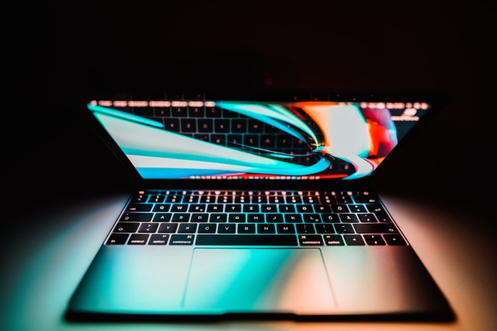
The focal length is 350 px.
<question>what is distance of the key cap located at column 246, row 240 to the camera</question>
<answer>32.3 cm</answer>
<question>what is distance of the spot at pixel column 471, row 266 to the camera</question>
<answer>30.2 cm</answer>
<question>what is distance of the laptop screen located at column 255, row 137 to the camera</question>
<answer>35.0 cm</answer>
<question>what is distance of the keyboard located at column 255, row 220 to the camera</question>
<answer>34.8 cm</answer>
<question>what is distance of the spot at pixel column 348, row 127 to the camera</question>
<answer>34.0 cm</answer>
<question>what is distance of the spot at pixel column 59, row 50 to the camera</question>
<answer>44.8 cm</answer>
